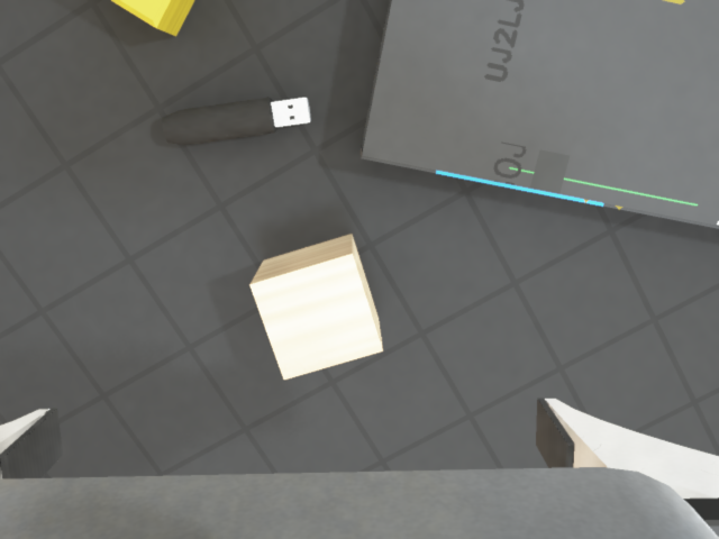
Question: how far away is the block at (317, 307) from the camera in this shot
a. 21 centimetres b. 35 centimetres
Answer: a

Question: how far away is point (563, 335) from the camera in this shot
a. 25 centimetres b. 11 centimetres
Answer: a

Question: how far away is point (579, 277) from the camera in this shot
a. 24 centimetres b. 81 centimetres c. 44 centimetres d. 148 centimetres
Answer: a

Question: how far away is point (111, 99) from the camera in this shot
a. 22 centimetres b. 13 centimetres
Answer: a

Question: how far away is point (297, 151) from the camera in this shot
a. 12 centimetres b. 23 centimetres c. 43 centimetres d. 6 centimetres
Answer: b

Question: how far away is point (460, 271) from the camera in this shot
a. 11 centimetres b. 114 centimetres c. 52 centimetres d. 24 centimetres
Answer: d

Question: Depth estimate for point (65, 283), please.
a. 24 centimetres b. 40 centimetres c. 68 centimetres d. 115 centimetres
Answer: a

